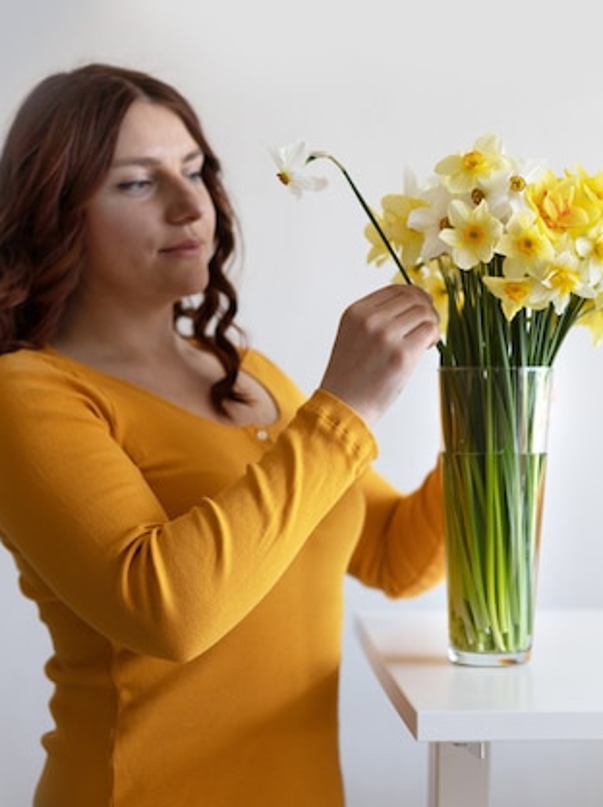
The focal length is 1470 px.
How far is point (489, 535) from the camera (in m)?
1.315
